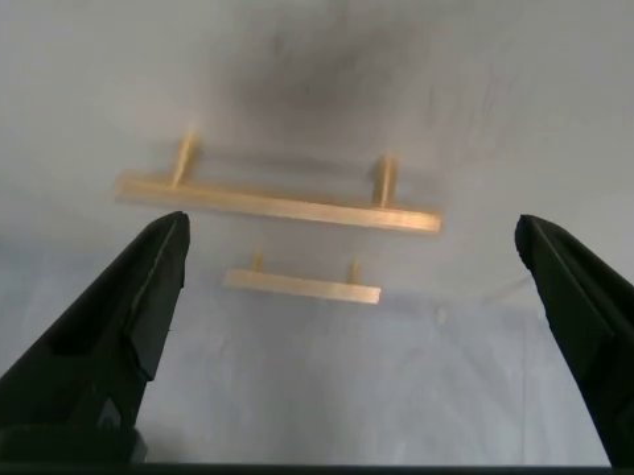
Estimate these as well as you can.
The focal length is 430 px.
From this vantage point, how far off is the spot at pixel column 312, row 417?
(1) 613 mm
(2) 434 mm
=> (1)
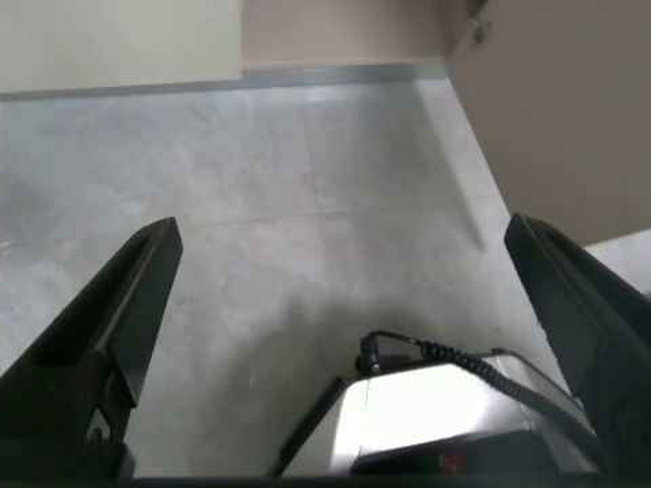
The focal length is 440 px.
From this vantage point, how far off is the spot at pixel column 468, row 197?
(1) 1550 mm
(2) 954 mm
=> (2)
